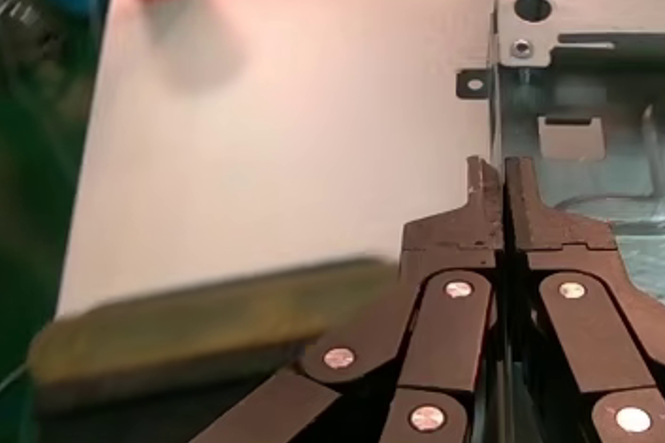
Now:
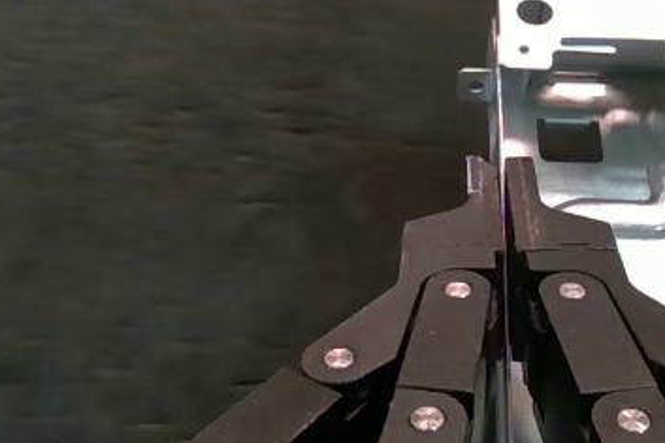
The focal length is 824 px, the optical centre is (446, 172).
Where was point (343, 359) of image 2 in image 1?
on the gripper
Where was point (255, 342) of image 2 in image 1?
out of view
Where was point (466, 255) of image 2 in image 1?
on the gripper
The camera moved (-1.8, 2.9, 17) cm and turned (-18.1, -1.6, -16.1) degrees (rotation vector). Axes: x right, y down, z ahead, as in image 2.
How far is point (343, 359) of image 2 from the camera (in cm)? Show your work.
Match in image 1: it moves with the camera, so can't triangulate
Depth ≈ 10.1 cm
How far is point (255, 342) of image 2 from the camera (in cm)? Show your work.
Match in image 1: out of view, so can't triangulate
Depth ≈ 23.0 cm
